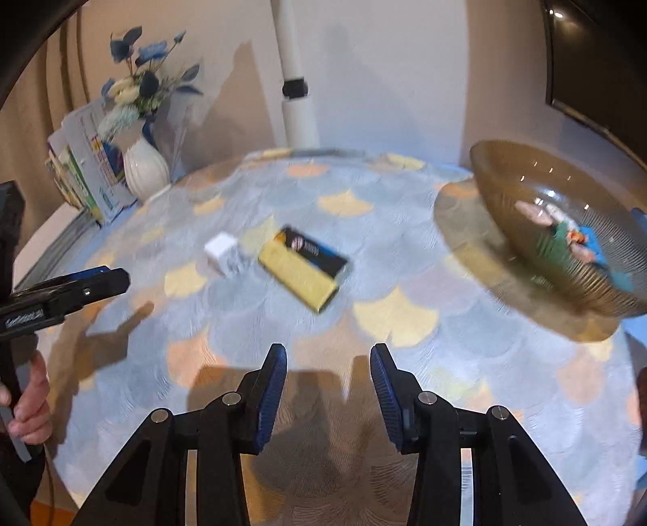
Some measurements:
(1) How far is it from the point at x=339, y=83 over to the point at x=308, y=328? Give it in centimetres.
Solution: 36.8cm
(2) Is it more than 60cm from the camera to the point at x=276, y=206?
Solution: no
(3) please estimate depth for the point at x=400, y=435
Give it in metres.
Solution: 0.062m
